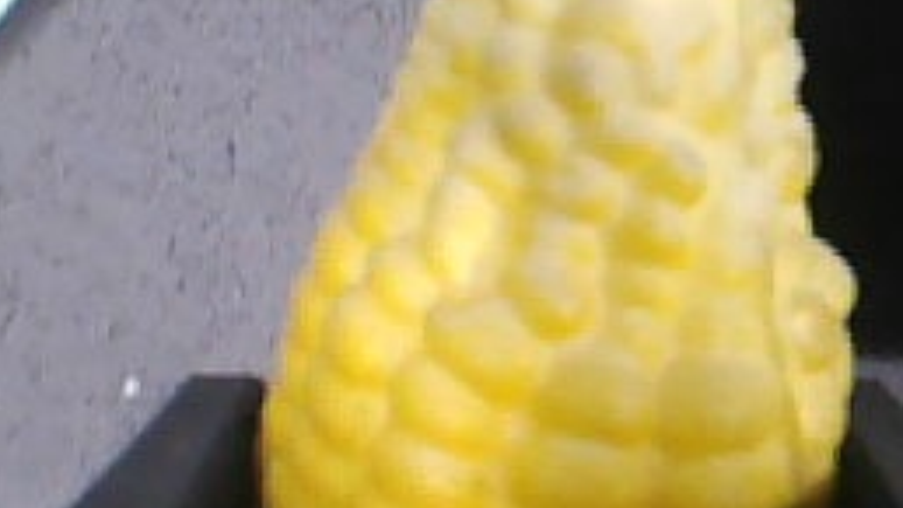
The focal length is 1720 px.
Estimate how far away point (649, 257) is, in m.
0.10
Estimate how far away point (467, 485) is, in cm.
9.5
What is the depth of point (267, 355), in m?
0.42
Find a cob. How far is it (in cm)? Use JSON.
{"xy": [551, 429], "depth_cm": 9.4}
